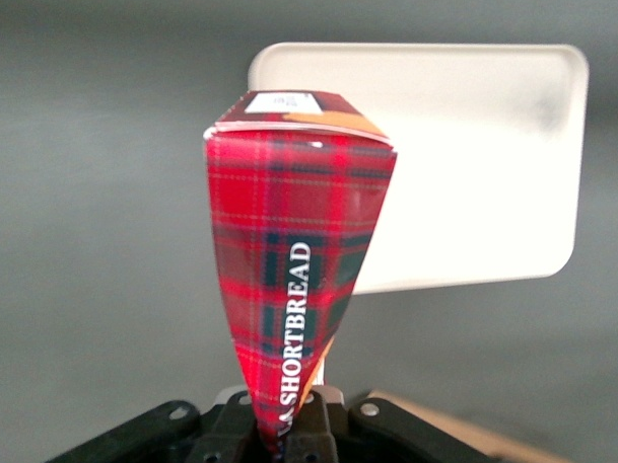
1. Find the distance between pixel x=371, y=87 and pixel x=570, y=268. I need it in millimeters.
338 mm
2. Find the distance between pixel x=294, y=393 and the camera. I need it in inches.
3.7 in
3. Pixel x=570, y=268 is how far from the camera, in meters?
0.489 m
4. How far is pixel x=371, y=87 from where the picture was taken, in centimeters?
41.7 cm
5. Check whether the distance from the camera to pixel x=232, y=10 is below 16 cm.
nope
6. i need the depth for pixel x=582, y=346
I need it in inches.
20.2 in
